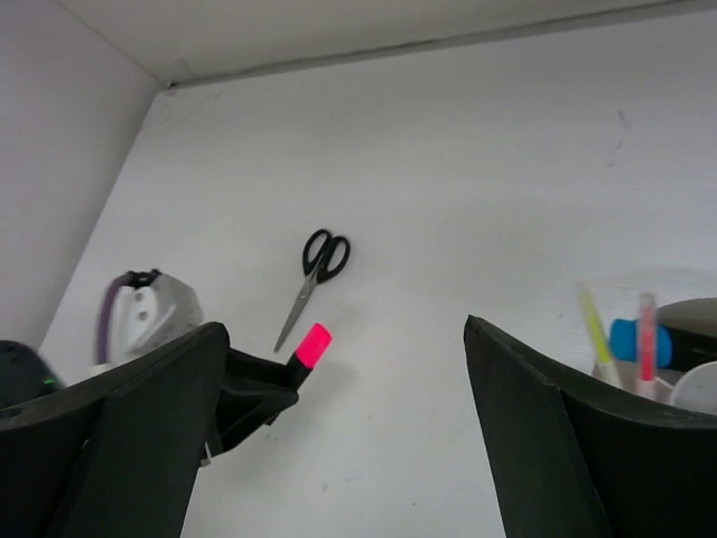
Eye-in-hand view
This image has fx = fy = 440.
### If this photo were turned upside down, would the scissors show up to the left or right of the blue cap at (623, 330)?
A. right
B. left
A

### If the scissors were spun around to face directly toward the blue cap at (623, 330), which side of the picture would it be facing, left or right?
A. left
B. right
B

